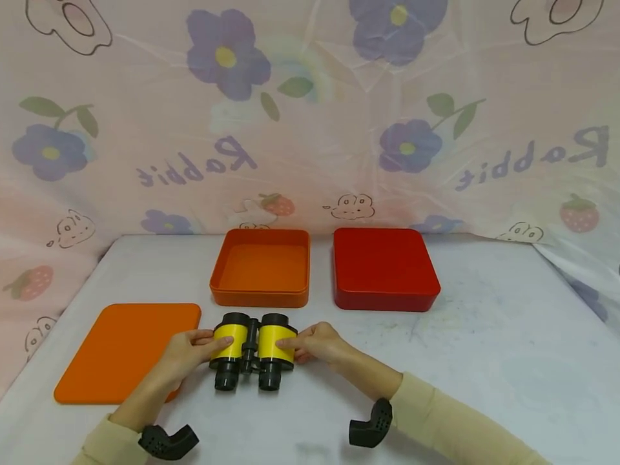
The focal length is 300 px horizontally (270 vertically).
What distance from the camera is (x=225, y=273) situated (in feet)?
1.890

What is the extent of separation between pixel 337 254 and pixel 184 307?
1.032 ft

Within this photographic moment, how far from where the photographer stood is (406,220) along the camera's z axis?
0.649 meters

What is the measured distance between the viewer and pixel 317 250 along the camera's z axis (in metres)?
0.686

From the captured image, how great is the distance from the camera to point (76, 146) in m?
0.527

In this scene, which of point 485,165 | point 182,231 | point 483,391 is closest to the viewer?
point 483,391

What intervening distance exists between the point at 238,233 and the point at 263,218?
0.072 meters

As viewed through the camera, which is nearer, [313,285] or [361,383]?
[361,383]

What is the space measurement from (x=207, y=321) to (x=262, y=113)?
1.350 ft

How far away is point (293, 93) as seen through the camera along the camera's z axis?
0.430 meters

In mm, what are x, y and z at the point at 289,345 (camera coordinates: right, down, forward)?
(-31, 190, 455)

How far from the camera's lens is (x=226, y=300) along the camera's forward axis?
0.571 m

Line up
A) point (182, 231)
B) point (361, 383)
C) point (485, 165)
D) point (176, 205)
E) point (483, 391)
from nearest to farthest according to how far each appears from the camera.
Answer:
point (361, 383) → point (483, 391) → point (485, 165) → point (176, 205) → point (182, 231)

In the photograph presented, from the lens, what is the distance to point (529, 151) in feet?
1.810

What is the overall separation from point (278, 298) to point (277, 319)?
0.211 ft

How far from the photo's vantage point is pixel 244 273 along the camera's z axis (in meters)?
0.579

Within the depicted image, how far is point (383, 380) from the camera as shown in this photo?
0.379 m

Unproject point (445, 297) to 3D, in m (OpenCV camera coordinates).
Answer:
(0.265, 0.142, 0.599)

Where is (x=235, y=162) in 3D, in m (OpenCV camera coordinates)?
(-0.135, -0.140, 0.540)

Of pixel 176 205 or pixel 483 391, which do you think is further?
pixel 176 205

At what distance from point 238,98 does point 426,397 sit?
50.5 centimetres

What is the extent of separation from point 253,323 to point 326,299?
0.160 meters
